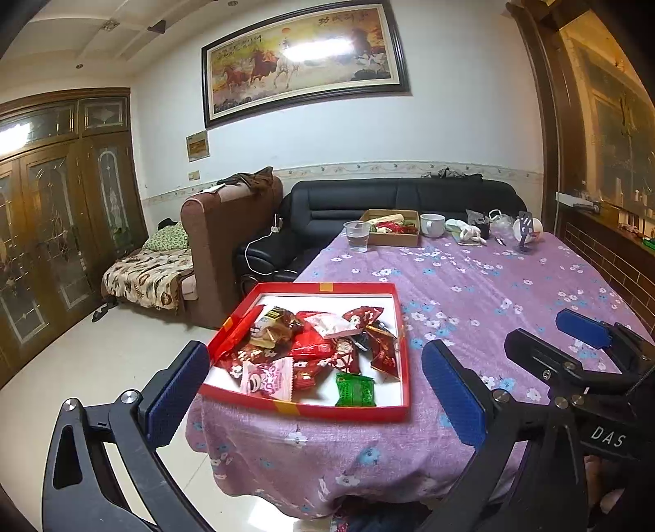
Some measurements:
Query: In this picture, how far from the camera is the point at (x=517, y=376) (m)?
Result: Approximately 0.229 m.
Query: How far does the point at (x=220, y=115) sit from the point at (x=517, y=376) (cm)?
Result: Approximately 266.9 cm.
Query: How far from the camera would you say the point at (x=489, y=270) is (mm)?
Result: Approximately 507 mm.
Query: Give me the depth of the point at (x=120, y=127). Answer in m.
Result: Approximately 2.089 m.
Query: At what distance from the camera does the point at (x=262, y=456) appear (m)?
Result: Approximately 0.234 m.
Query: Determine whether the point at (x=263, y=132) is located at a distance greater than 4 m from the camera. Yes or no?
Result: No.
